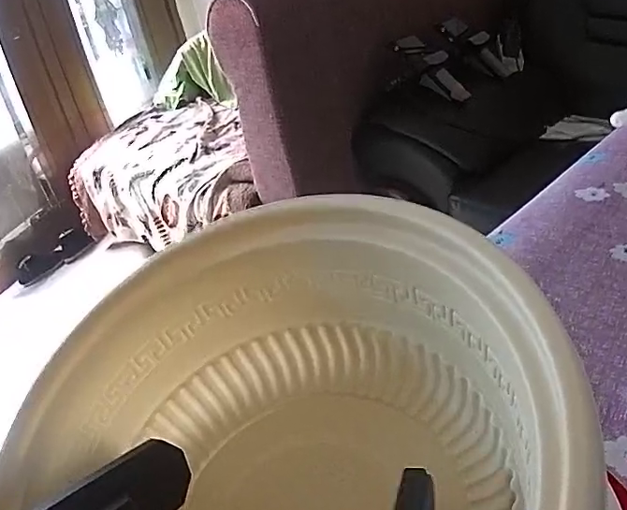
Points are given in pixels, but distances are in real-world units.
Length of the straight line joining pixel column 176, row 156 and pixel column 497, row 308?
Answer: 198.2 cm
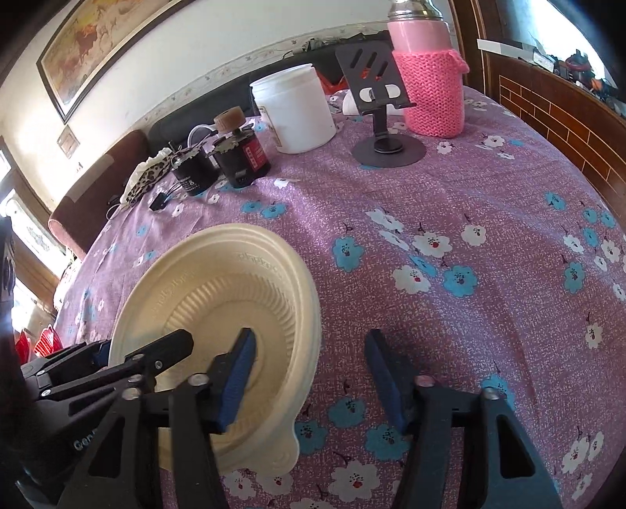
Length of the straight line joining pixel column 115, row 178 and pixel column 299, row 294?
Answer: 168.7 cm
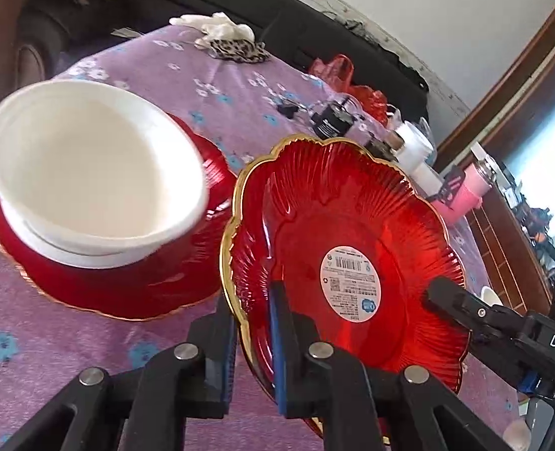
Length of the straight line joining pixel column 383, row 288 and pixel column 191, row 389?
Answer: 13.5 cm
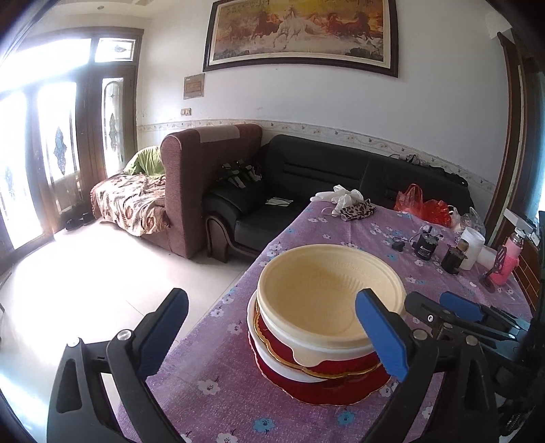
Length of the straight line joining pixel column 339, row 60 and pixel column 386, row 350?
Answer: 196.0 cm
